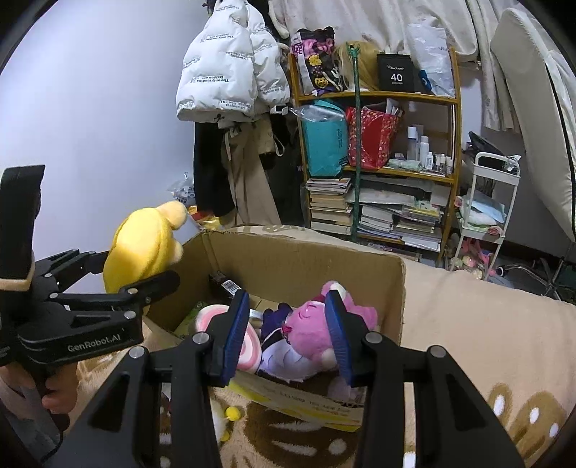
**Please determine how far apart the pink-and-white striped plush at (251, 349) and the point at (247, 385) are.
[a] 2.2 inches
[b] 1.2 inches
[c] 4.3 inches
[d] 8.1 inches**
[a]

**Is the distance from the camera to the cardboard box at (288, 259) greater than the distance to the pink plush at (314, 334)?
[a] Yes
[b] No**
[a]

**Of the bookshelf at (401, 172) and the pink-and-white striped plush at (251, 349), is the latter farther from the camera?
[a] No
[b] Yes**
[a]

